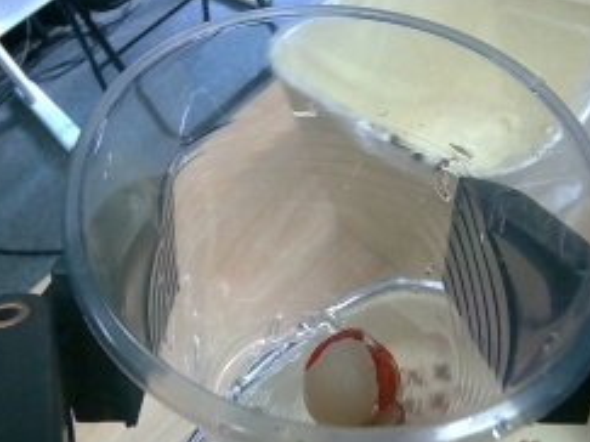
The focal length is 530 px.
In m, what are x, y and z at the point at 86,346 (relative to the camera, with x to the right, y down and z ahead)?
(-0.030, 0.018, 0.075)

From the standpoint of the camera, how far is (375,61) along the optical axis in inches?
5.21

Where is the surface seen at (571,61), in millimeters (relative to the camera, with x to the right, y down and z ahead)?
(155, -89, 299)

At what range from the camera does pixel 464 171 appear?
0.127m

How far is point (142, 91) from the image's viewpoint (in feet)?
0.360

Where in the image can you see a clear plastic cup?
(345, 236)

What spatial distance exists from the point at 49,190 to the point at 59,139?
0.561 feet

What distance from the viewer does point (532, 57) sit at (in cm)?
31.7

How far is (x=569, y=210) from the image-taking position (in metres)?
0.094

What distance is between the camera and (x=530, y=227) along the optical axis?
0.099 metres

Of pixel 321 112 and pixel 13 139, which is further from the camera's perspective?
pixel 13 139

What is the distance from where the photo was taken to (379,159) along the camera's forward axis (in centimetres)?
15.1

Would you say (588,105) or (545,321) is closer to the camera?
(545,321)

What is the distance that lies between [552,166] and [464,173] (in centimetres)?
2.9

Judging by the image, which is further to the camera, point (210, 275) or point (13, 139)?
point (13, 139)

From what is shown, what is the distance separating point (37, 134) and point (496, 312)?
1.750 meters

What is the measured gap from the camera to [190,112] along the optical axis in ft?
0.425
